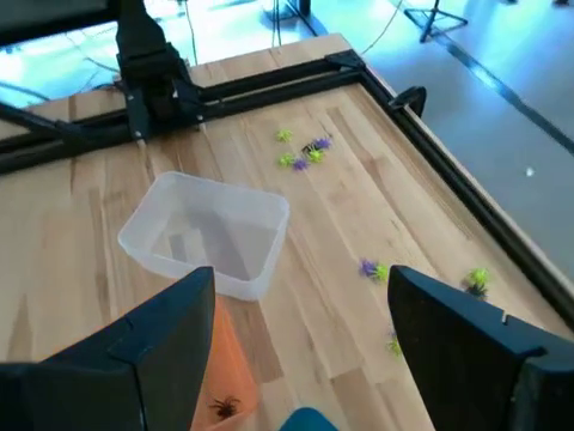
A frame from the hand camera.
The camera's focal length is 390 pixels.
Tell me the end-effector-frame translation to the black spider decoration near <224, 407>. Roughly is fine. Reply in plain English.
The displacement from the fingertips to the black spider decoration near <224, 407> in the end-effector frame is 6 cm left, 28 cm down and 21 cm forward.

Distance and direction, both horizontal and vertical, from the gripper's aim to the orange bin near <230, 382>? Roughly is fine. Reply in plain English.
In the wrist camera view, aligning the jaws with the orange bin near <230, 382> takes a move of 5 cm left and 26 cm down.

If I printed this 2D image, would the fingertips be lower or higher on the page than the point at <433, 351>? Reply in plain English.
In the 2D image, the fingertips appear higher than the point at <433, 351>.

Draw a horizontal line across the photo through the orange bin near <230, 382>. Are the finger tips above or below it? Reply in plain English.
In the photo, the finger tips are above the orange bin near <230, 382>.

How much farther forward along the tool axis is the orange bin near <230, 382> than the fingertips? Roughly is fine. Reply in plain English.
Moving straight along its axis, the tool tip reaches the level of the orange bin near <230, 382> after 23 cm.

